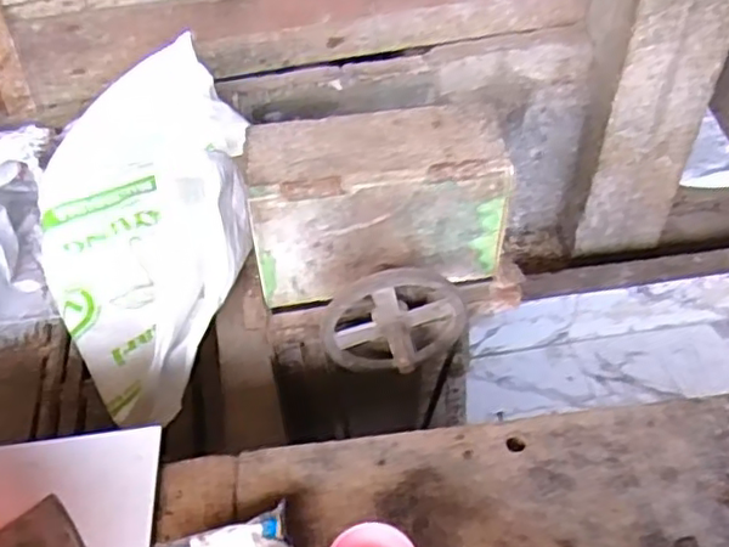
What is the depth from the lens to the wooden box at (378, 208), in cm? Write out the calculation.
Opposite edges: (246, 186), (512, 186)
True size across the line of sight ≈ 38.3 cm
Size in the image = 512 − 246 = 266 px
Focal length ≈ 740 px
Depth = focal length × true size ÷ size in the image = 740 × 38.3 ÷ 266 = 106.5 cm
